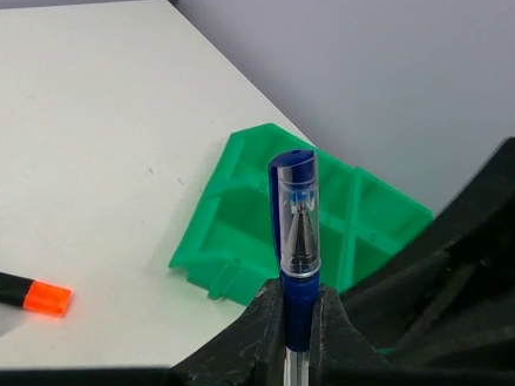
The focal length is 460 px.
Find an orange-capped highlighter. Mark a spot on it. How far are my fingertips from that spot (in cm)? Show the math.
Where the fingertips would meet: pixel (301, 295), depth ≈ 14.9 cm
Orange-capped highlighter: pixel (32, 295), depth ≈ 39.9 cm
Ahead = object depth − fingertip depth = 39.9 − 14.9 = 25.0 cm
Right of the fingertips ≈ -24.6 cm
Down from the fingertips ≈ 2.8 cm
Distance = √(ahead² + right² + down²) = √(25.0² + (-24.6)² + 2.8²) = 35.2 cm
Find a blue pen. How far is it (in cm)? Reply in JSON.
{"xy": [292, 169], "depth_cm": 10.3}
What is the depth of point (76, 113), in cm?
55.5
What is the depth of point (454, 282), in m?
0.18
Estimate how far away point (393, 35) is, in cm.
67.5
